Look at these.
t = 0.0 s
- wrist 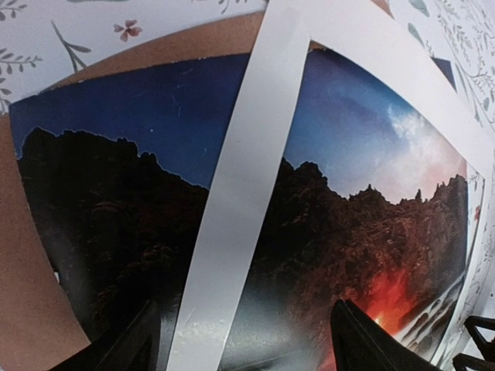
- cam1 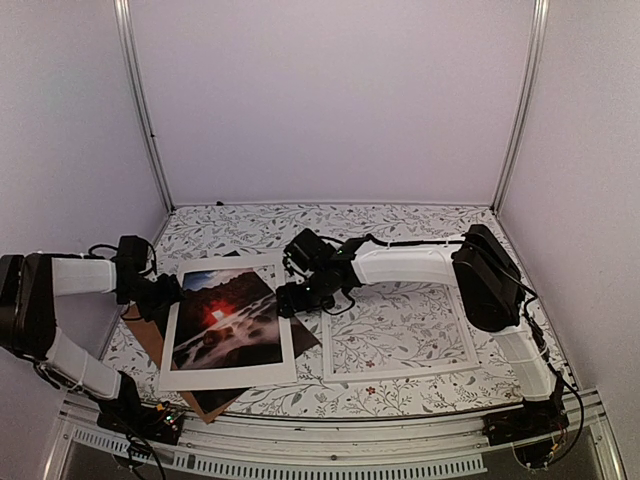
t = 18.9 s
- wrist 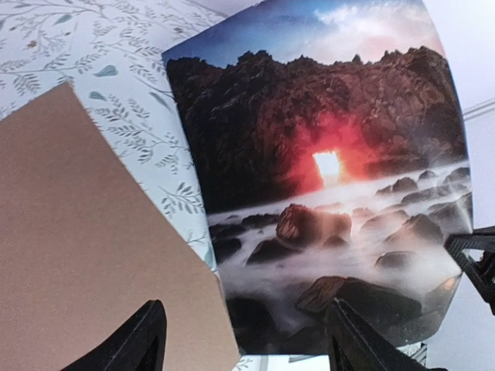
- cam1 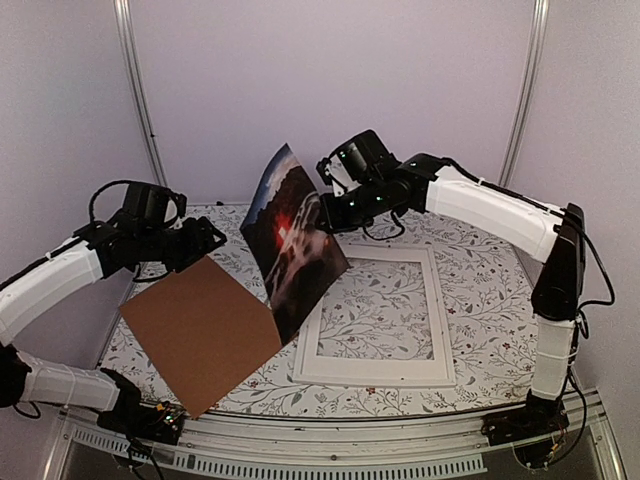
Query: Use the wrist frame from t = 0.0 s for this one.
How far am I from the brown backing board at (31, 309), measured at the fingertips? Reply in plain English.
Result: Distance from the fingertips to the brown backing board at (31, 309): 9.4 centimeters.
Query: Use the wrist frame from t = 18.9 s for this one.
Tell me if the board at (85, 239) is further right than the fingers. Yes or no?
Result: no
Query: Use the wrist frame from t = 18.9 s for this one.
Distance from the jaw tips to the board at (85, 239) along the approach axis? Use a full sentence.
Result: For the fingertips to be even with the board at (85, 239), the arm must advance 12.1 centimeters.
